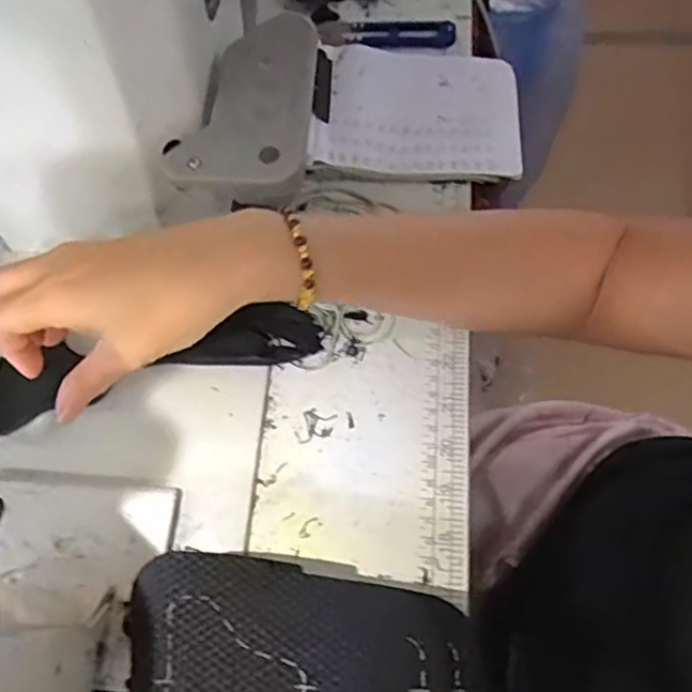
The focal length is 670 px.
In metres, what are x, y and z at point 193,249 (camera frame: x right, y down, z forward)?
(-0.068, -0.043, 0.302)

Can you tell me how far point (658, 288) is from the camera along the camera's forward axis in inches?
12.96

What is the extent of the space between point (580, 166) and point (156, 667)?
160.2 centimetres

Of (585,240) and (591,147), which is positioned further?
(591,147)

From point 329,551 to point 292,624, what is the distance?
0.065 m

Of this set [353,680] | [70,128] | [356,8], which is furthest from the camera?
[356,8]

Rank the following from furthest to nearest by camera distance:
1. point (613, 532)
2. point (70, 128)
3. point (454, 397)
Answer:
point (613, 532) → point (454, 397) → point (70, 128)

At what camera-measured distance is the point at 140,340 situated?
0.312 metres

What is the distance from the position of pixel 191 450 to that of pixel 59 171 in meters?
0.167

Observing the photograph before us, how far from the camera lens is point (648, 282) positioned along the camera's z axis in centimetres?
33.4

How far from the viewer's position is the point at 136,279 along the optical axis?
0.976 ft

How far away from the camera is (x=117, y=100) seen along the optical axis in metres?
0.318

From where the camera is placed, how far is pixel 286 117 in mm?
352

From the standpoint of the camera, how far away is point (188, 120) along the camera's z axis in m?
0.355

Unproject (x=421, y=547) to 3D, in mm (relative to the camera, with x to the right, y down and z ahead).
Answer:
(40, 106, 347)

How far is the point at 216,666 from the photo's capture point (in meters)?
0.282

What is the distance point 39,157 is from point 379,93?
8.76 inches

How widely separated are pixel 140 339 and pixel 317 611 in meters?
0.147

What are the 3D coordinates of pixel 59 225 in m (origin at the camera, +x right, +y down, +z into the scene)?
(-0.169, -0.071, 0.401)

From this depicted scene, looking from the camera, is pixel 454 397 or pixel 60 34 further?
pixel 454 397

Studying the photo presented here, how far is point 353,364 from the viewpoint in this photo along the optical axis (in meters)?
0.397

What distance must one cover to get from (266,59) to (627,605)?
376 millimetres

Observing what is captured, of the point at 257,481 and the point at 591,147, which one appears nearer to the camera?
the point at 257,481
